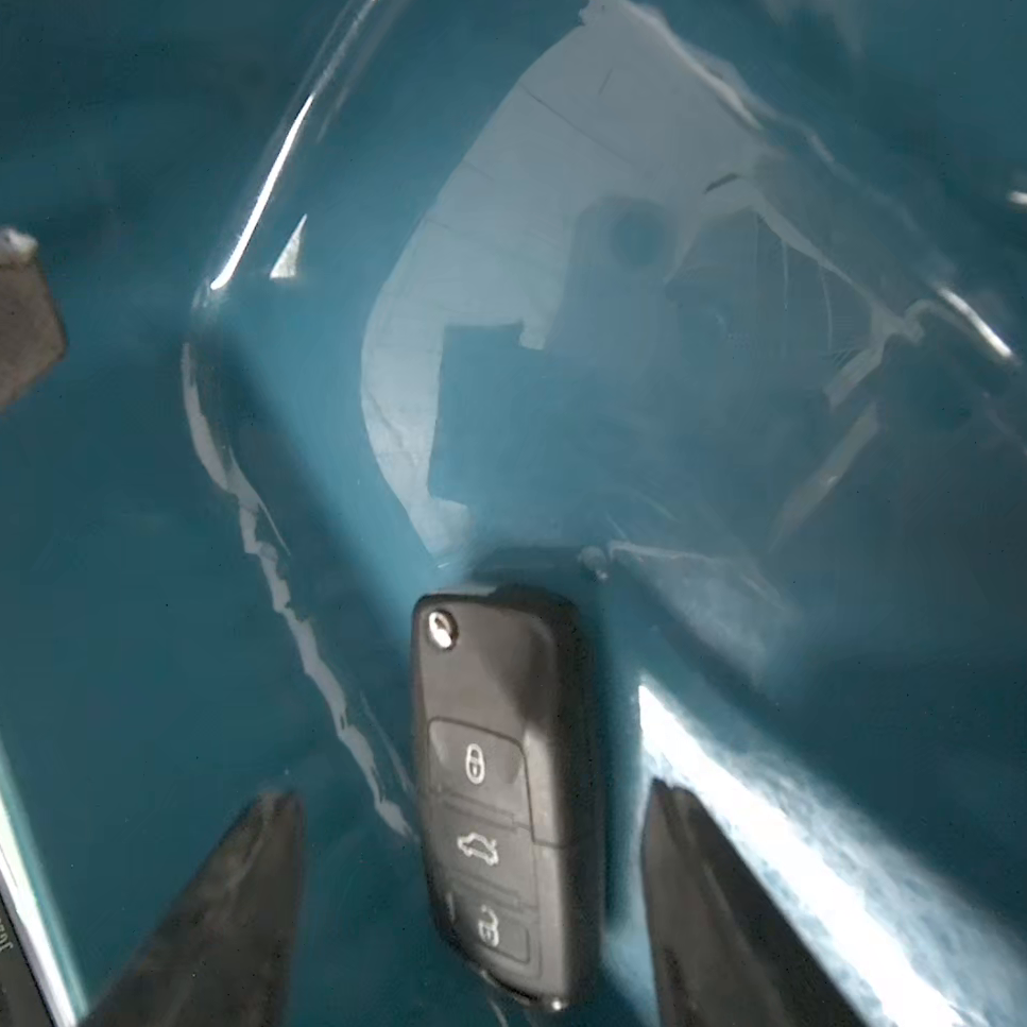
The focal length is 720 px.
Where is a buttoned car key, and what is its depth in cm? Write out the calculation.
Position in the image: (498, 657)
Opposite edges: (493, 592), (524, 996)
Span in the image = sqrt((524 - 493)^2 + (996 - 592)^2) = 405 px
Real span ≈ 6.6 cm
Depth = focal length * real span / span in the image = 720 * 6.6 / 405 = 11.7 cm
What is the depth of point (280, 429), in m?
0.173
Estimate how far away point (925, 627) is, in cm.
9.9
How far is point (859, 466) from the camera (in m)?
0.103
